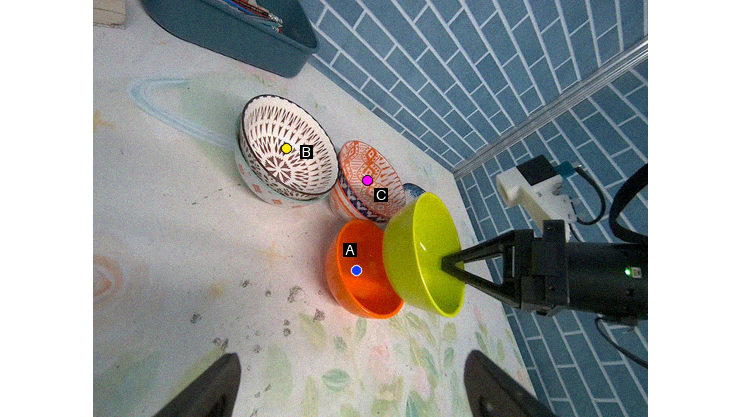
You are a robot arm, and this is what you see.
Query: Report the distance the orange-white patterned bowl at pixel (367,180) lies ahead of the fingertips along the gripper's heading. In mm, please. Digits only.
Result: 286
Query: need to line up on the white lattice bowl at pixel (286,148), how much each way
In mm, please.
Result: left: 81 / up: 33
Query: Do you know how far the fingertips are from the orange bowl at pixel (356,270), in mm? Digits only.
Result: 199
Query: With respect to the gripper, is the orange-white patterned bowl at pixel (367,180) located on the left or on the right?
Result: right
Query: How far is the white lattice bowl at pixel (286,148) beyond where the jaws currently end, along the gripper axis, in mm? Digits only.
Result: 241
